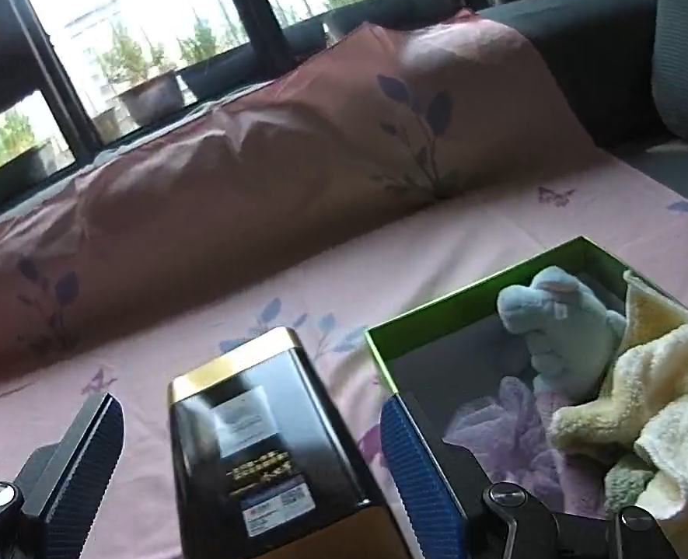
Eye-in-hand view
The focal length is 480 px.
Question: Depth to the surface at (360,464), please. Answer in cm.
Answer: about 20.0 centimeters

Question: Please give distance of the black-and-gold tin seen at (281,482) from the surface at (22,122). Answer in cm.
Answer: about 139.4 centimeters

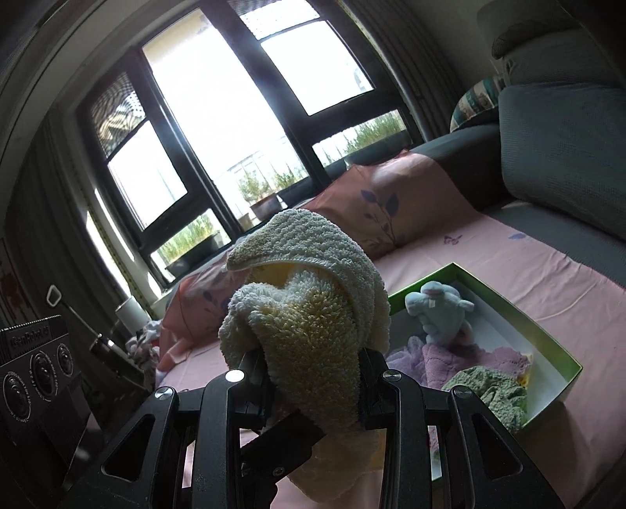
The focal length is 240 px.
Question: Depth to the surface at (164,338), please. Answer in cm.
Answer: about 75.0 centimeters

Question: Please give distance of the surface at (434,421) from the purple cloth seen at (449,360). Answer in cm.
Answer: about 19.8 centimeters

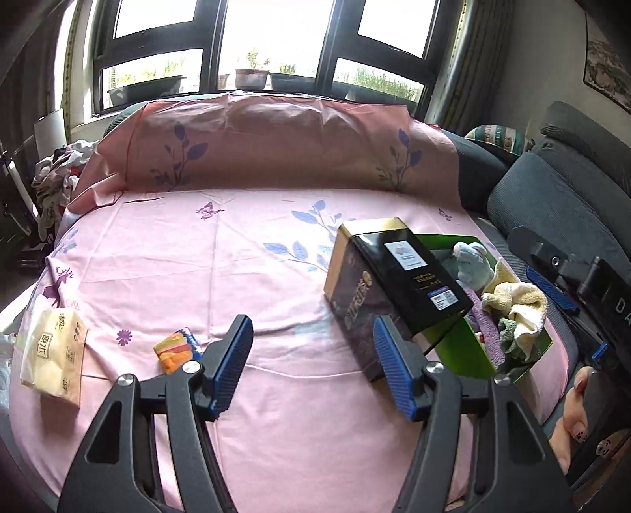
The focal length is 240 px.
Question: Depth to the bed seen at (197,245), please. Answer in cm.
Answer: about 37.4 centimeters

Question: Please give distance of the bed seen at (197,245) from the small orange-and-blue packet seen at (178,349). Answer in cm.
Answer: about 20.4 centimeters

